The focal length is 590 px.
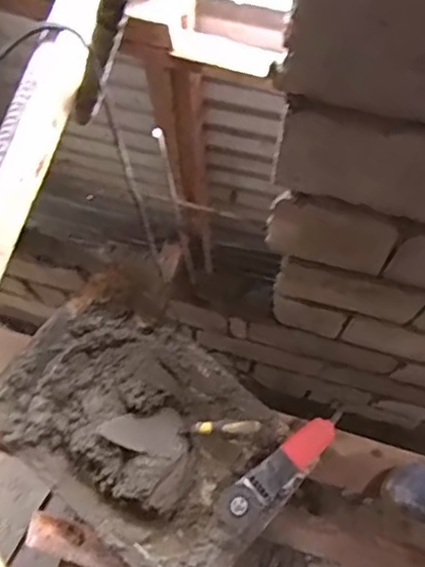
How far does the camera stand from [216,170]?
4.281 feet

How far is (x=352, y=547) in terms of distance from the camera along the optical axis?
1.230m

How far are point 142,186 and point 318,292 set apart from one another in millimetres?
488

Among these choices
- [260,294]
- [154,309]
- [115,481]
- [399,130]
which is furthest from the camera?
[260,294]

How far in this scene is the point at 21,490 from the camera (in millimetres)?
2212

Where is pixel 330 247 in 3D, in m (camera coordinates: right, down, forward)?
(0.200, -0.062, 0.997)

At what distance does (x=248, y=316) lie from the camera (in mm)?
1518

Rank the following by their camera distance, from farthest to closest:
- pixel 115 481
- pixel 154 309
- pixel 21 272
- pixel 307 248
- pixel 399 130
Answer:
pixel 21 272 > pixel 154 309 > pixel 115 481 > pixel 307 248 > pixel 399 130

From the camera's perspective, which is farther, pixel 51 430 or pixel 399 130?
pixel 51 430

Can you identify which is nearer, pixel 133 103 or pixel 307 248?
pixel 307 248

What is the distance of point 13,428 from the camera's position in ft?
4.077

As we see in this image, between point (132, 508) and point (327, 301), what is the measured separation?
583 mm

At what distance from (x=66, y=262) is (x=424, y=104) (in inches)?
44.74

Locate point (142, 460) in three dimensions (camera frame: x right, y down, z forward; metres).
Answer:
(-0.139, 0.353, 1.179)

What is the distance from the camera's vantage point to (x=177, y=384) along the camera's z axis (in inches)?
48.41

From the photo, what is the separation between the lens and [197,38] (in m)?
0.863

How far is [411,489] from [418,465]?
62mm

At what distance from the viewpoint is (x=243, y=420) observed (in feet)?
3.919

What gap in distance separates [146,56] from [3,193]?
0.393m

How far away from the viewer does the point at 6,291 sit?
80.96 inches

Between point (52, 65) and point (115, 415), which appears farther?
point (115, 415)

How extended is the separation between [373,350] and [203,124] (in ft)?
2.385

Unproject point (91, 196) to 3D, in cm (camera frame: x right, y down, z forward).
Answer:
(-33.4, -24.1, 165.2)
